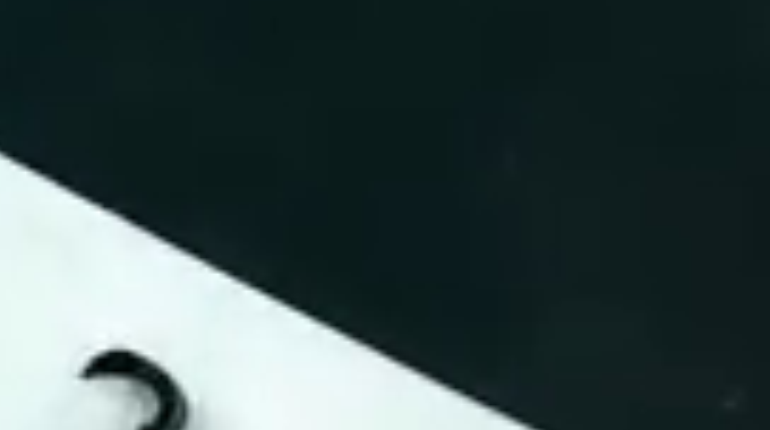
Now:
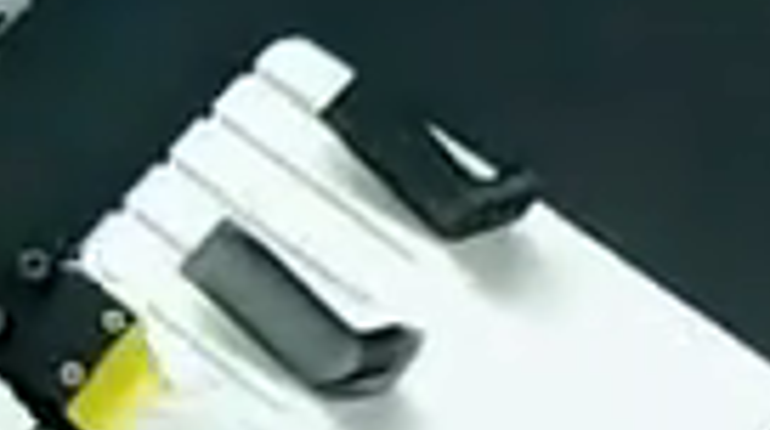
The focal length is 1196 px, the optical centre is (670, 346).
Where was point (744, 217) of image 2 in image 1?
out of view
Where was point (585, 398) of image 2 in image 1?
out of view
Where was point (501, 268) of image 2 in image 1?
out of view
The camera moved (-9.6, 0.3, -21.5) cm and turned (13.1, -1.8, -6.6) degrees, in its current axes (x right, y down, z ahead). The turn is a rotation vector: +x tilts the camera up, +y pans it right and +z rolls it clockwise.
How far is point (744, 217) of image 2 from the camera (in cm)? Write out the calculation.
Same point in image 1: out of view, so can't triangulate
Depth ≈ 38.3 cm
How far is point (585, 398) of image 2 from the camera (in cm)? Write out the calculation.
Same point in image 1: out of view, so can't triangulate
Depth ≈ 33.9 cm
